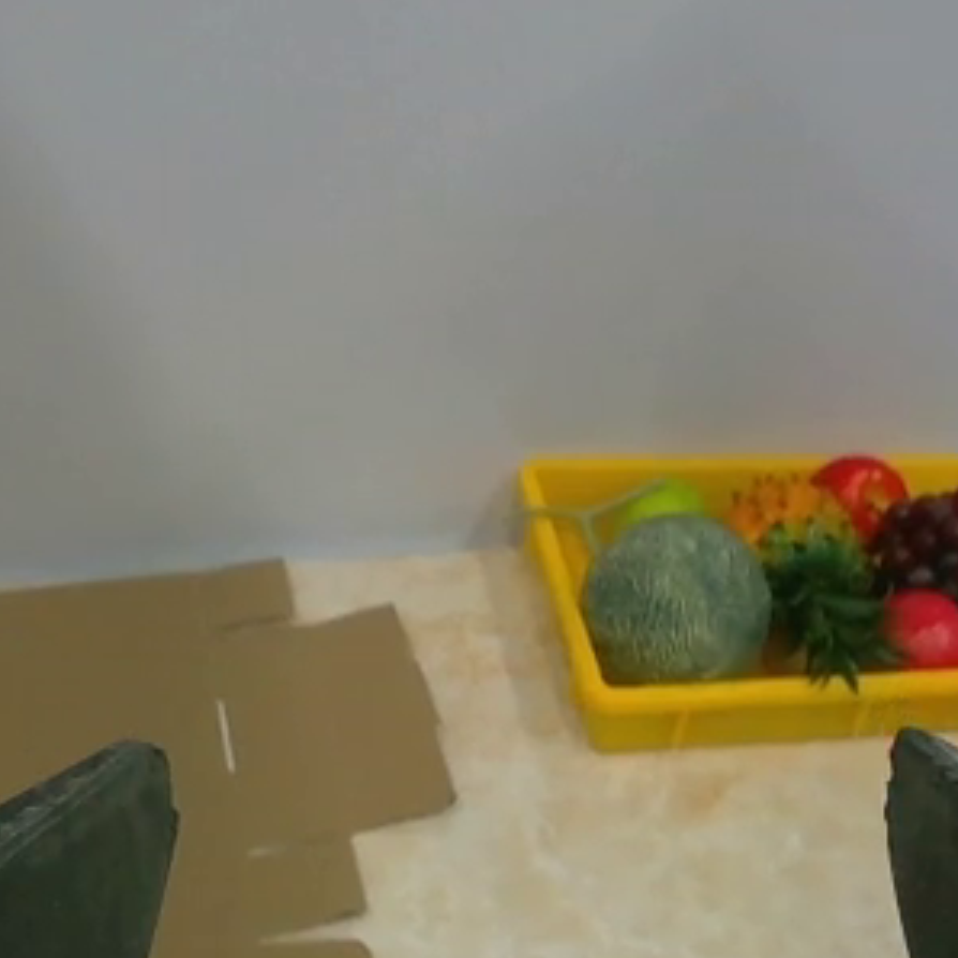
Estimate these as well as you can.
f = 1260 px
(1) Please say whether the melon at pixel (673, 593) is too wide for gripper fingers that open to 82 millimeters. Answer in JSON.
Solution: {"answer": true}
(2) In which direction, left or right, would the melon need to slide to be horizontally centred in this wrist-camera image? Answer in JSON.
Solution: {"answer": "left"}
